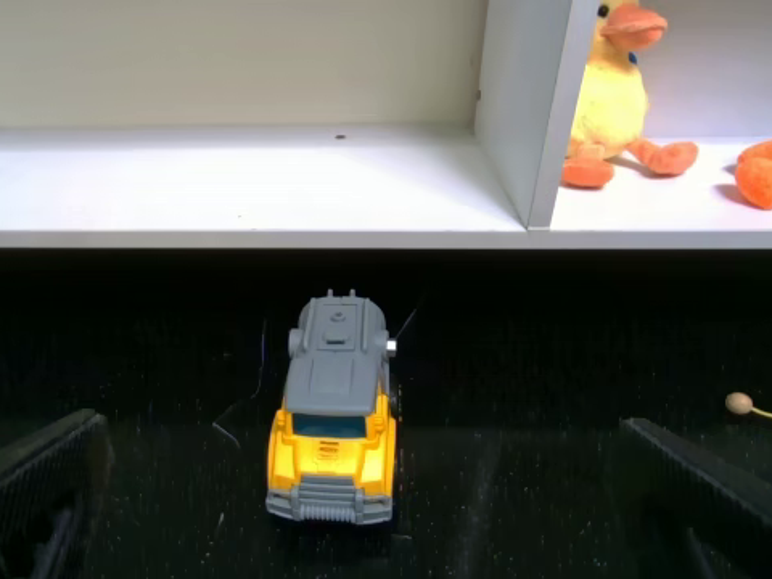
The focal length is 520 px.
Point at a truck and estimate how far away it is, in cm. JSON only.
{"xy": [333, 425], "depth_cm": 22.8}
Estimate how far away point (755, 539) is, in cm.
6.3
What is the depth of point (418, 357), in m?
0.35
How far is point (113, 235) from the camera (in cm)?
30.5
